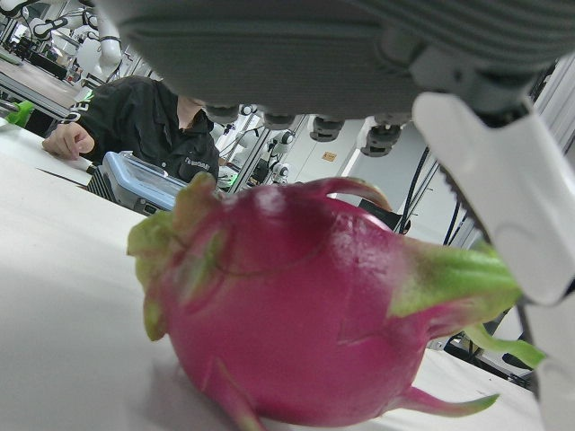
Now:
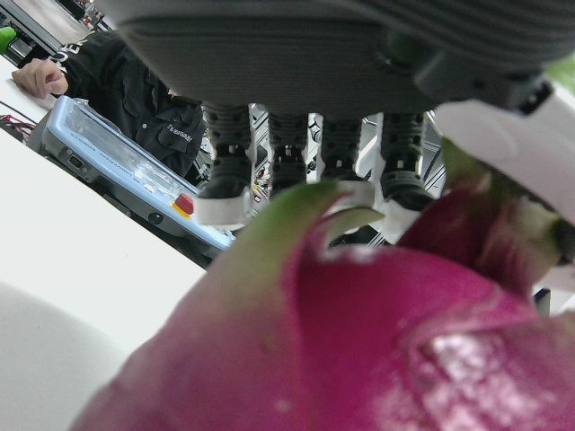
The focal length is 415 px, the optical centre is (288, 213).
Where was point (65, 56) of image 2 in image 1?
[77, 115]
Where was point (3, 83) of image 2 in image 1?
[38, 154]
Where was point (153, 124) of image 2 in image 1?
[171, 161]
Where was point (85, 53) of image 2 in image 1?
[95, 108]
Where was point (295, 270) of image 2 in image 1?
moved
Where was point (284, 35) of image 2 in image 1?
moved
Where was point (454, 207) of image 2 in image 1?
moved
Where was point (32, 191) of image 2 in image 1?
hidden
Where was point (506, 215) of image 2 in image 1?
out of view
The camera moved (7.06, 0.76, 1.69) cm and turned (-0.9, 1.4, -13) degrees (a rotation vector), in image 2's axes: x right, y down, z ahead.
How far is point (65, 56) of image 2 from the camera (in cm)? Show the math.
Match in image 1: (77, 115)
Lens distortion: small
Corrected for the turn = (77, 115) rotated by (0.9, -1.4, 13) degrees = (92, 60)
Parallax in x = 92 - 65 = 27 px
Pixels from centre = 92 - 288 = -196 px
Depth = (focal length × move right - pixels from centre × move ahead) / parallax = (415 × 7.06 - (-196) × 1.69) / 27 = (2929.9 - (-331.24)) / 27 = 3261.14 / 27 = 120.8 cm
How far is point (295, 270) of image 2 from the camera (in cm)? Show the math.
Match in image 1: it moved, so can't triangulate
Estimated depth ≈ 8.1 cm
